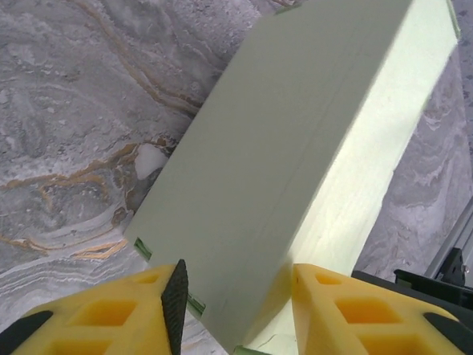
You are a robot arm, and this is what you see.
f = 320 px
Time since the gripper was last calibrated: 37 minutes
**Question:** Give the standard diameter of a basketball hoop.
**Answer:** A standard basketball hoop is 18 inches (about 46 cm) in diameter.

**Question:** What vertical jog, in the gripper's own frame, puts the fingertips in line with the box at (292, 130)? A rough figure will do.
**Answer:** up 3 centimetres

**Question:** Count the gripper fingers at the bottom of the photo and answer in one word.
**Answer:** Two

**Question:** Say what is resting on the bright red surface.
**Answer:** The surface is grey, not red.

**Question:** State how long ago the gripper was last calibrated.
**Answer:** 37 minutes ago

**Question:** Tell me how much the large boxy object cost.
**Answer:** Can't tell from the photo.

